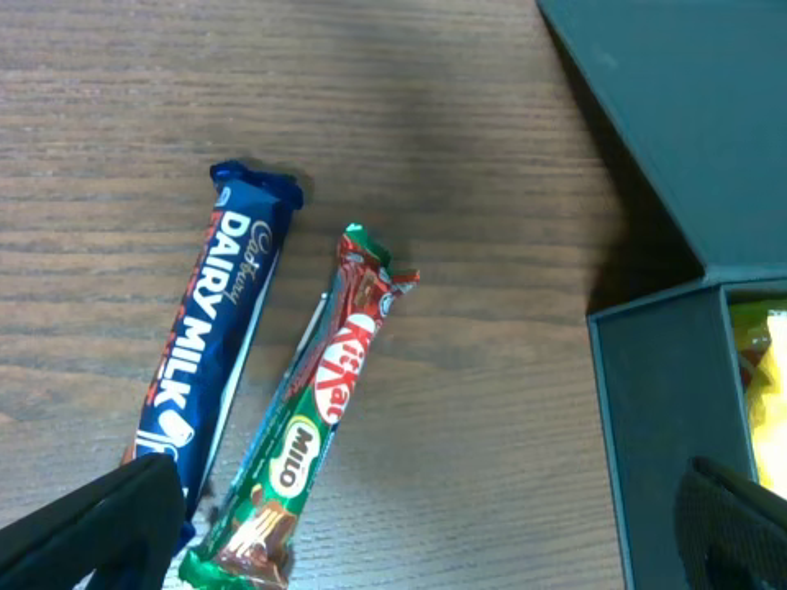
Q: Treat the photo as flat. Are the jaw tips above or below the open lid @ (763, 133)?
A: In the photo, the jaw tips are below the open lid @ (763, 133).
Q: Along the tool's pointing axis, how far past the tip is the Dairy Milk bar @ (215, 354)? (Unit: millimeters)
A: Approximately 91 mm.
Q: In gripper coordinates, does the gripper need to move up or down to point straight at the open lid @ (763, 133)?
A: For pointing at the open lid @ (763, 133), the required vertical shift in the tool frame is up.
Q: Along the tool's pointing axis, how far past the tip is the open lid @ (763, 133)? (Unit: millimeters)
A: Approximately 157 mm.
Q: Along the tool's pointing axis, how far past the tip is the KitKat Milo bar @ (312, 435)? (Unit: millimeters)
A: Approximately 76 mm.
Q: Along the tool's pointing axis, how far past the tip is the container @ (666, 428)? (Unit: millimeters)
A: Approximately 87 mm.
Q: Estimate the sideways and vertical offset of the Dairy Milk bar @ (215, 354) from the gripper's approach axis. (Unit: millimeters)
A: The gripper should go 74 mm left and 31 mm down.
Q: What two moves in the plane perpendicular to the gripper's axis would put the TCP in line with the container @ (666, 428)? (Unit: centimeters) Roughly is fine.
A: The sideways and vertical offset from the gripper's axis to the container @ (666, 428) is 9 cm right and 6 cm down.
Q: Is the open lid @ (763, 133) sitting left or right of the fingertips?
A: Going by the photo, right.
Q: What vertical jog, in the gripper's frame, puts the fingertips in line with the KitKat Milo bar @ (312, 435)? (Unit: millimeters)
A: Go 55 mm down.
